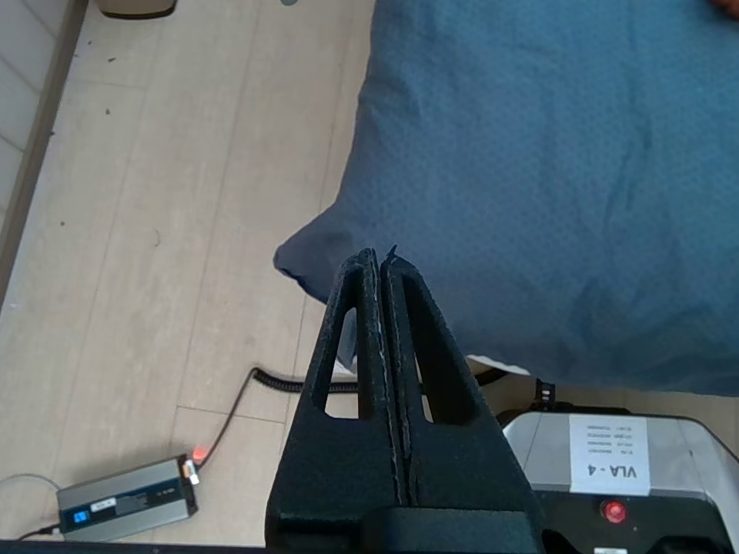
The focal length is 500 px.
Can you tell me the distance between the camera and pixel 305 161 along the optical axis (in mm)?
1066

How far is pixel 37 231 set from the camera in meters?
1.068

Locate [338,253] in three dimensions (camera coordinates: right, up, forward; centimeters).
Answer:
(-3.0, 2.1, 46.1)

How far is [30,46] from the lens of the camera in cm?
104.9

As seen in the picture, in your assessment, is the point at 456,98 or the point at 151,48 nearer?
the point at 456,98

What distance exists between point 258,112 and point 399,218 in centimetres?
82.2

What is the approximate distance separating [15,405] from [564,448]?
103.4cm

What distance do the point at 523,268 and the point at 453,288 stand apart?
0.058 metres

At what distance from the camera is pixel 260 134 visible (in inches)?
42.85

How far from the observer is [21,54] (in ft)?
3.374

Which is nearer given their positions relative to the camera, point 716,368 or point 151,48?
point 716,368

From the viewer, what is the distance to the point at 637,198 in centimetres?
35.7

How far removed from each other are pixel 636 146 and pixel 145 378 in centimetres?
91.5

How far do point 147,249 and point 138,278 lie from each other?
0.217 ft

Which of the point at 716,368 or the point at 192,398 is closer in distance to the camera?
the point at 716,368

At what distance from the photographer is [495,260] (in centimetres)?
39.5

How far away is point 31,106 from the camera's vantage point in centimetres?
108.3

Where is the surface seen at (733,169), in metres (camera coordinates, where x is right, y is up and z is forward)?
(0.246, 0.073, 0.354)

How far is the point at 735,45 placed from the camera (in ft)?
1.361

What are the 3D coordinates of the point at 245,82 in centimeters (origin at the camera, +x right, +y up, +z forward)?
(-28.5, 44.3, 112.3)

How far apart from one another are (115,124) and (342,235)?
0.948 metres
